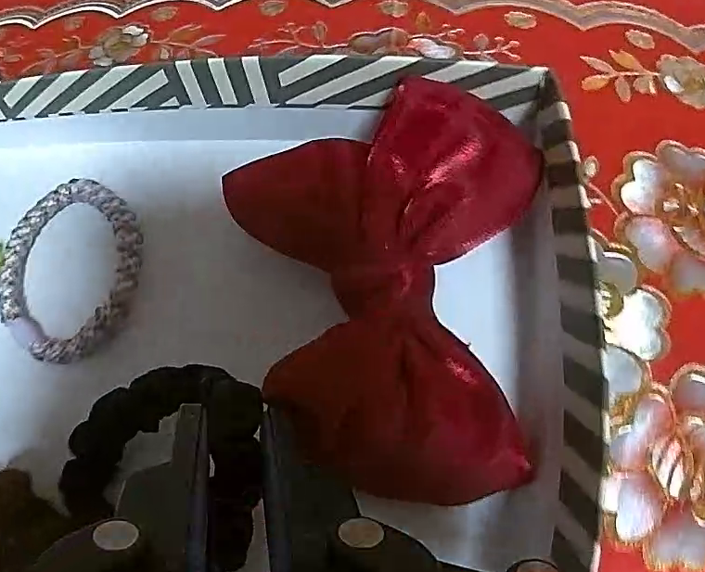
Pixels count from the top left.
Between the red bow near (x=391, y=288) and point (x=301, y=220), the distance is 2.9 cm.
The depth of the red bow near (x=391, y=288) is 13.7 cm.
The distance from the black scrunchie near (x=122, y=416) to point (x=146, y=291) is 4.2 cm.
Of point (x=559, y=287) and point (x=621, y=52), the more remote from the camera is point (x=621, y=52).
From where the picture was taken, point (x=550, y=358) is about 13.0 cm away.
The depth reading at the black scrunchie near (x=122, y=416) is 13.3 cm.
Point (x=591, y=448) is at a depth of 10.5 cm.
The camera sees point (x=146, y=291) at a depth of 16.1 cm.
